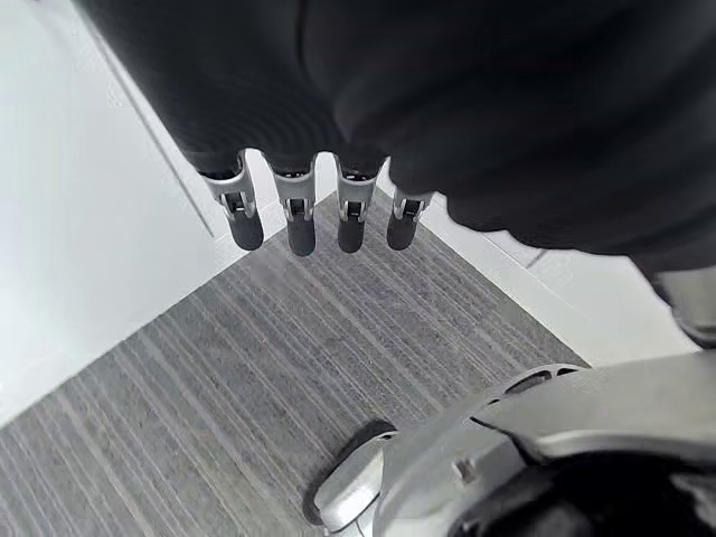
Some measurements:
how far is it point (35, 85) to point (472, 421)
[centimeters] Just the number.
40.1
What is the distance between point (291, 168) and point (317, 470), measured point to point (centimeters)? Just the number.
52.3
camera to point (472, 421) distance pls
[centimeters] Just the number.
15.3
depth from camera for point (698, 189)
[centimeters] Just the number.
6.5
Are the camera and point (35, 85) separated by more than 20 centimeters? Answer yes or no.
yes
